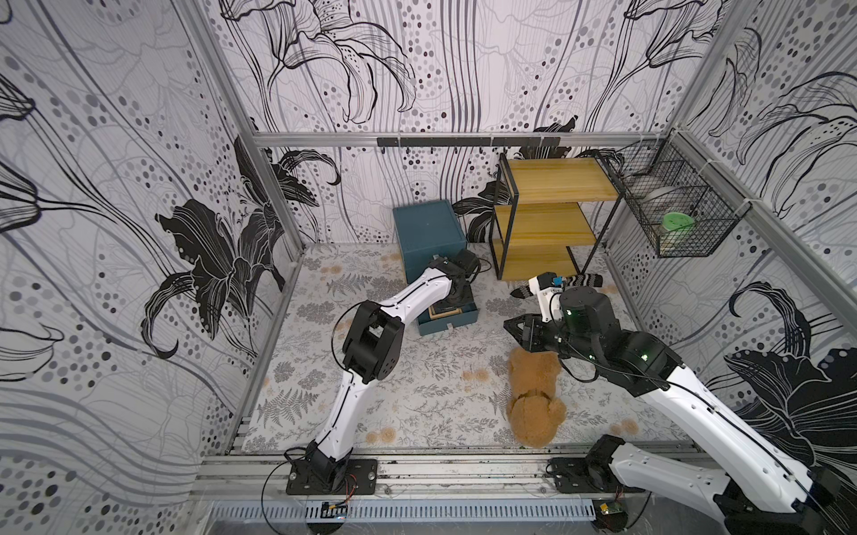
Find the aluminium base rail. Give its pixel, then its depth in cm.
(222, 475), 77.2 cm
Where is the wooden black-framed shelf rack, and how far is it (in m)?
(532, 232), 1.016 m
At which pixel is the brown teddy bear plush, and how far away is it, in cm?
(535, 411), 75.6 cm
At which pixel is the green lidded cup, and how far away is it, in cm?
(672, 221), 80.9 cm
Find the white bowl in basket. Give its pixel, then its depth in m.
(669, 199), 0.805 m
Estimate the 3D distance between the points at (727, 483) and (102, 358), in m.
0.999
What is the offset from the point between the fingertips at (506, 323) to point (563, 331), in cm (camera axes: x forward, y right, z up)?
-12.7, 7.0, 0.7
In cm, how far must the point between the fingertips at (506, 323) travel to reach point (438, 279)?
17.2
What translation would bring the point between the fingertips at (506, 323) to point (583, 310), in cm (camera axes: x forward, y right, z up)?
-19.9, 7.2, 5.0
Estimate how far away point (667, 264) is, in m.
0.979
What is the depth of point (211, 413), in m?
0.815
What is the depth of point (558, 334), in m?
0.562
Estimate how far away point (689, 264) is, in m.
0.892
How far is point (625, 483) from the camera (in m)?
0.622
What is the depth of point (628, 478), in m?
0.614
